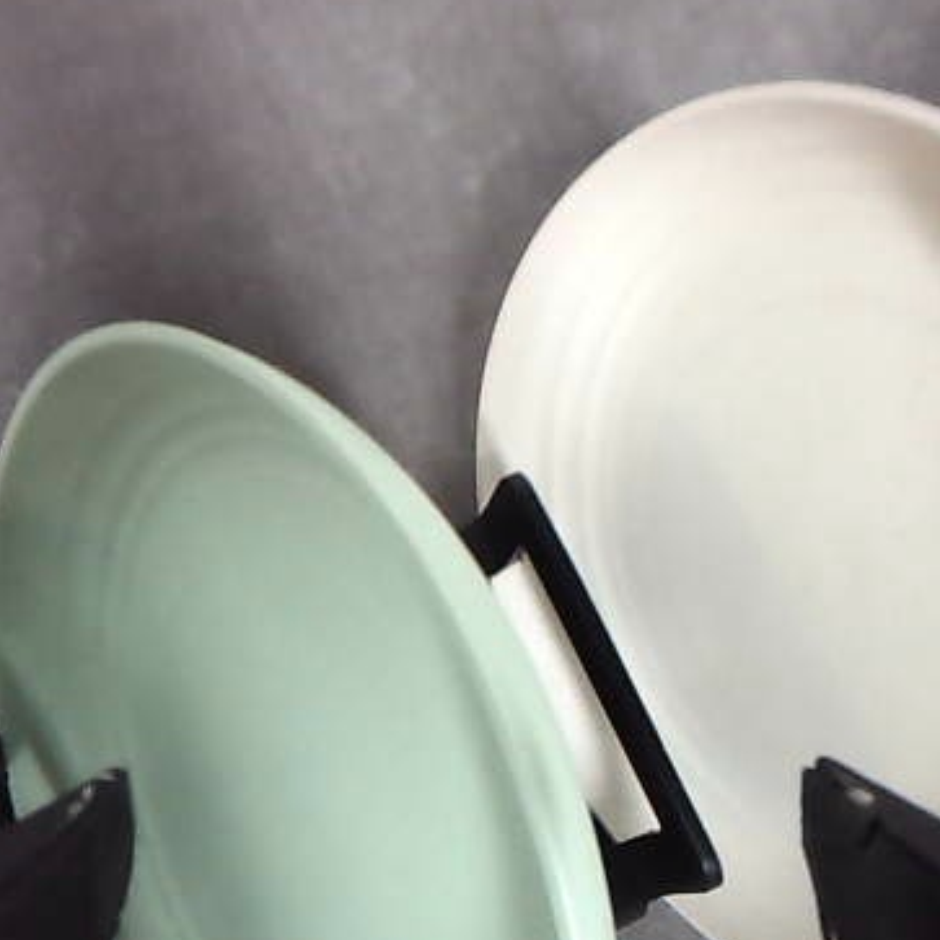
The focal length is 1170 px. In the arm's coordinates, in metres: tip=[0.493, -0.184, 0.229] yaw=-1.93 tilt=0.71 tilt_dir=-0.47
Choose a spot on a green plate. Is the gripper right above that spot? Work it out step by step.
Green plate: at (293, 798)
Going straight down, the gripper lands at: (427, 871)
Gap right in the picture ~ -0.026 m
Gap up in the picture ~ 0.017 m
Picture right, in the arm's axes = (cos(yaw), sin(yaw)) = (cos(-1.93), sin(-1.93)) = (-0.352, -0.936)
Picture up, in the arm's axes = (-sin(yaw), cos(yaw)) = (0.936, -0.352)
Move = gap right * picture right + gap up * picture up = -0.026 * (-0.352, -0.936) + 0.017 * (0.936, -0.352) = (0.025, 0.018) m
Goal = tip + move = (0.493, -0.184) + (0.025, 0.018) = (0.518, -0.166) m
Distance to move = sqrt(0.025**2 + 0.018**2) = 0.031 m
Lined up (within 0.02 m)? 0.031 >= 0.02, so no
